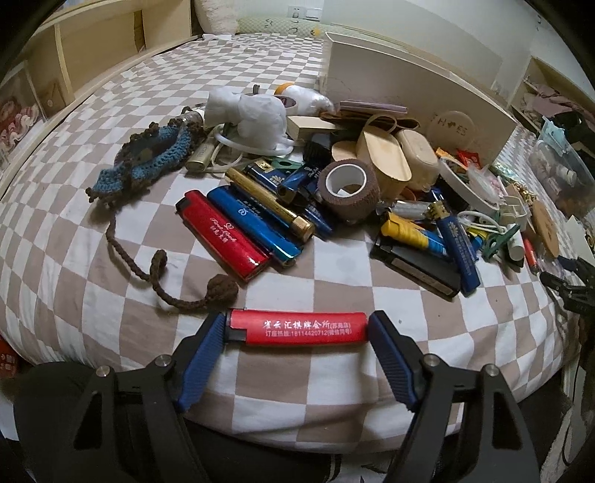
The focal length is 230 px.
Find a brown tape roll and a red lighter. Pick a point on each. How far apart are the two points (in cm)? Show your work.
Brown tape roll: at (356, 201), depth ≈ 14.2 cm
Red lighter: at (201, 217), depth ≈ 13.9 cm
Gap in the image plane ≈ 10.1 cm
Depth gap = 14.2 - 13.9 = 0.3 cm
Total distance = √(gap in the image plane² + depth gap²) = √(10.1² + 0.3²) = 10.1 cm
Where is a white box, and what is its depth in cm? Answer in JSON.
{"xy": [360, 69], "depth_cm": 19.1}
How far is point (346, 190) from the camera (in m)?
0.16
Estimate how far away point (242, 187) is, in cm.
15.6
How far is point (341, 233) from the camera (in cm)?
16.7
